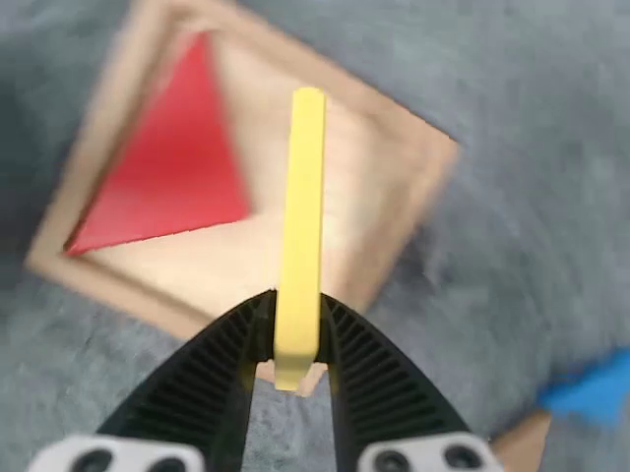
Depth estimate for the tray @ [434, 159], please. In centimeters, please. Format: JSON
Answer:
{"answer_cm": 17.4}
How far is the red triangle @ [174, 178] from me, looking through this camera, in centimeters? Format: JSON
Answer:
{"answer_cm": 16.6}
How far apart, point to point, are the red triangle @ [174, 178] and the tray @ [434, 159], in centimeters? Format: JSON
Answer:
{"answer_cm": 9.9}
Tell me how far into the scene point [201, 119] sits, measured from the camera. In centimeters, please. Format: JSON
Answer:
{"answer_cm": 16.3}
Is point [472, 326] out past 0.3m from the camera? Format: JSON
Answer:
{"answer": false}
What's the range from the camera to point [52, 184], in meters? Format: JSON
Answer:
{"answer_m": 0.171}
